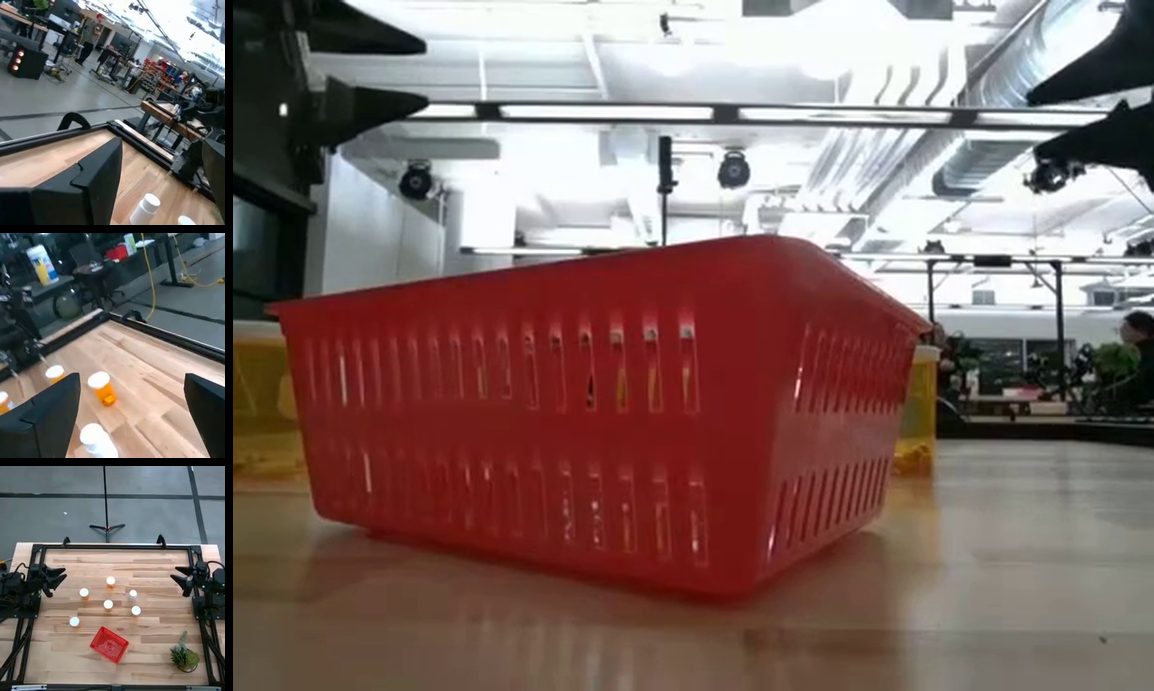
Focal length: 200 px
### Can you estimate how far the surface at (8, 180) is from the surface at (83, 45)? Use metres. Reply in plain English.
The distance is about 5.31 m.

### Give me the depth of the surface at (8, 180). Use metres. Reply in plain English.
The camera is 0.42 m from the surface at (8, 180).

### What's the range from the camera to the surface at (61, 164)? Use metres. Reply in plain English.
Roughly 0.53 m from the viewpoint.

